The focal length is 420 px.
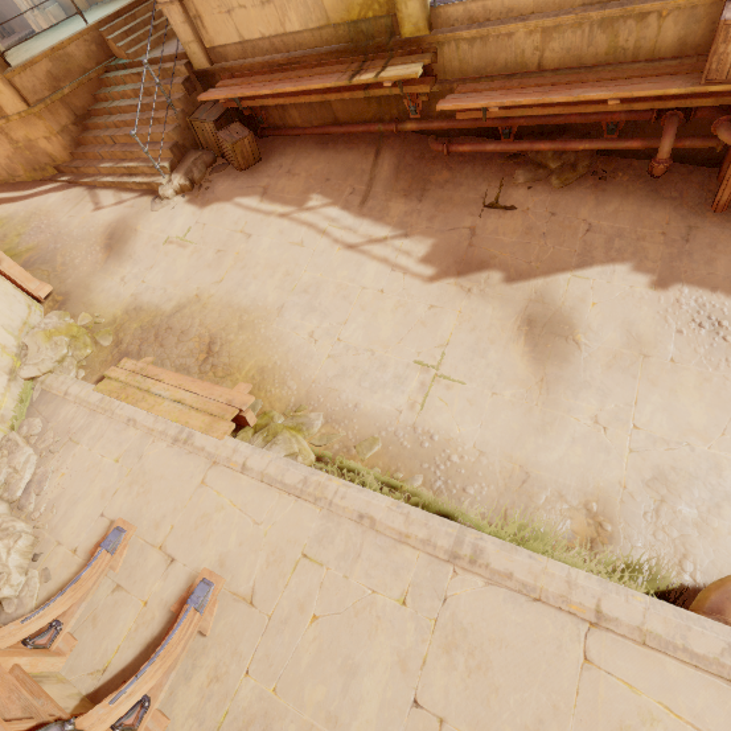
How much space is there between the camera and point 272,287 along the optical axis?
7.35 metres

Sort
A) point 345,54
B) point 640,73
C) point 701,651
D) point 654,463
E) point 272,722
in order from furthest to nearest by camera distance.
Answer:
point 345,54, point 640,73, point 654,463, point 272,722, point 701,651

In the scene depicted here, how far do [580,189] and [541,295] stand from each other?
2.04 m

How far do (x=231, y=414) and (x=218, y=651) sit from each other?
258 centimetres

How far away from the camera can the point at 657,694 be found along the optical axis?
3013 millimetres

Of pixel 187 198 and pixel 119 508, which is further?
pixel 187 198

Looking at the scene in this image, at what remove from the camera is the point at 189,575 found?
4480 millimetres

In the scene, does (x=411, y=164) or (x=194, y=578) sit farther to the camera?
(x=411, y=164)

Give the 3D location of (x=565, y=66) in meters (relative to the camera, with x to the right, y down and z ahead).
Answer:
(2.91, -4.36, 6.05)

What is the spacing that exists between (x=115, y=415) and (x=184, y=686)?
364cm

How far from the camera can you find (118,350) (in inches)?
283

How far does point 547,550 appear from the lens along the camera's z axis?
14.9ft

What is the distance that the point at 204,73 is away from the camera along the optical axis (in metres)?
8.72

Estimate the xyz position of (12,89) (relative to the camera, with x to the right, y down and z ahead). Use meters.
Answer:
(-7.62, -5.98, 9.12)

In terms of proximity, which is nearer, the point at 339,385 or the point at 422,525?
the point at 422,525

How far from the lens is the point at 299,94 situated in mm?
7889

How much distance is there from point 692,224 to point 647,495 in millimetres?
4222

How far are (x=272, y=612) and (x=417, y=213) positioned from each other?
6425mm

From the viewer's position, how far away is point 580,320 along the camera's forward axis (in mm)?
6056

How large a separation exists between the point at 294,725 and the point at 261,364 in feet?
14.3

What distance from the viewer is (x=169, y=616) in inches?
169

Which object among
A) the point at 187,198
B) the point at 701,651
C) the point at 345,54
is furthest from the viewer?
the point at 187,198

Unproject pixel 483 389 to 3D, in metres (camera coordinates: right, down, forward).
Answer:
(1.63, 0.32, 5.84)
